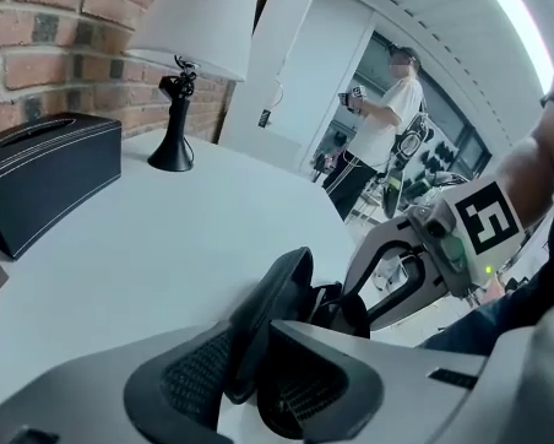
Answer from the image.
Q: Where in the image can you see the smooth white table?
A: (125, 258)
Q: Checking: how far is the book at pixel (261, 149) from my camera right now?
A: I don't see the book anywhere in the frame.
